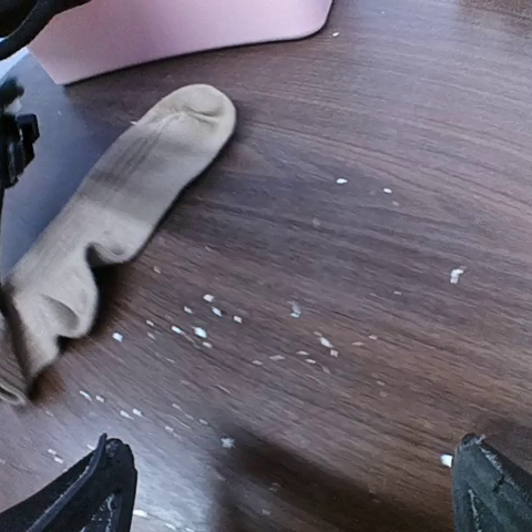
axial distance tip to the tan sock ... 12 cm
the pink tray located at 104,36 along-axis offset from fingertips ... 25 cm
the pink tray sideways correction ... left by 16 cm
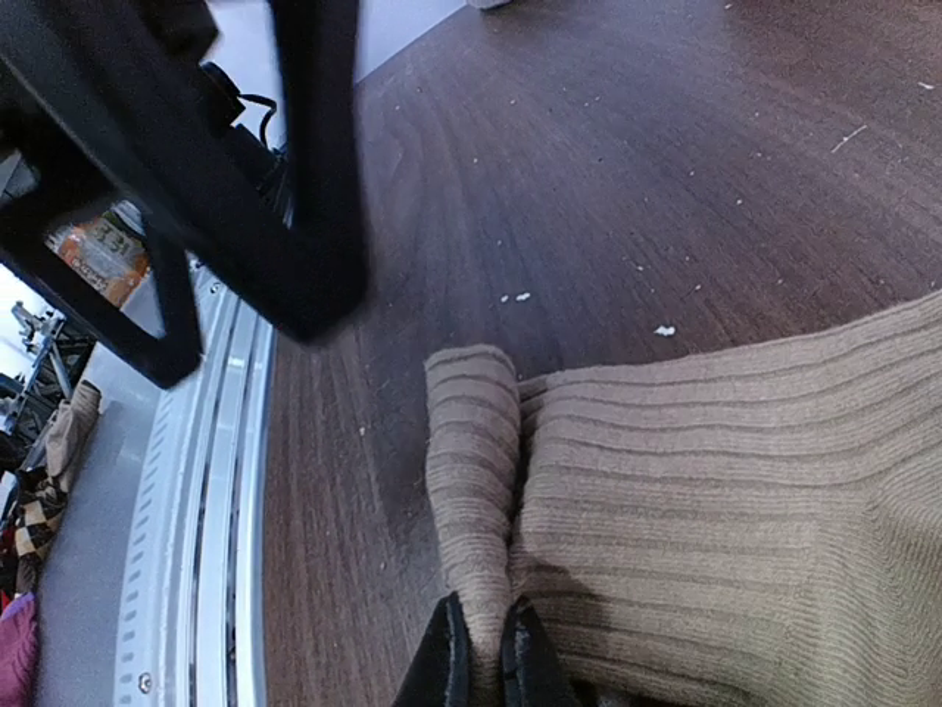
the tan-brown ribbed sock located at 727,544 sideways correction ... right by 5 cm
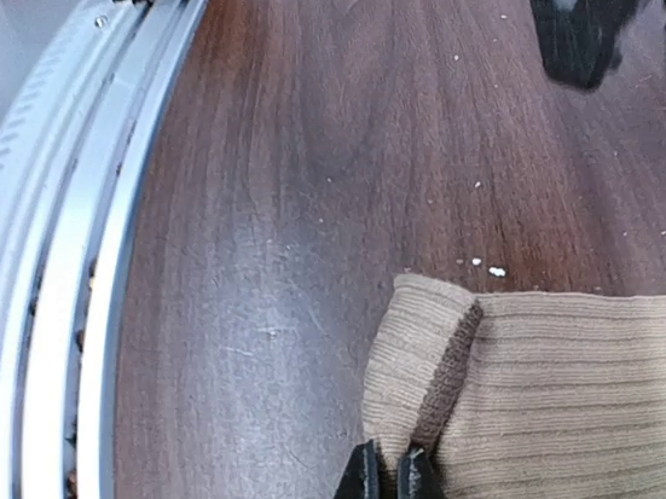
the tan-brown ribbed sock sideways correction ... right by 6 cm
